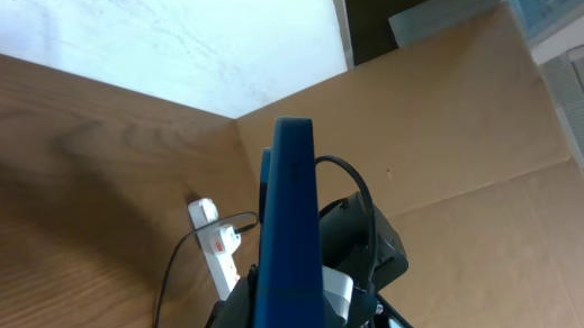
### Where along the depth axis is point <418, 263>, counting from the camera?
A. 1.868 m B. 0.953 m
B.

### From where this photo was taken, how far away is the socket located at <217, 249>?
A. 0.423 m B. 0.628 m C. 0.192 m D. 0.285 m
B.

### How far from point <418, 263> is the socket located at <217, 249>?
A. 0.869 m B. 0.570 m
B.

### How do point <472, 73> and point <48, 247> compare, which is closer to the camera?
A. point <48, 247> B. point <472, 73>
A.

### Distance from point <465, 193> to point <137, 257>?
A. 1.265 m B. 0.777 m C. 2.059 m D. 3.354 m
B.

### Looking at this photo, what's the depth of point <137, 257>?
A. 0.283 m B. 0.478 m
B.

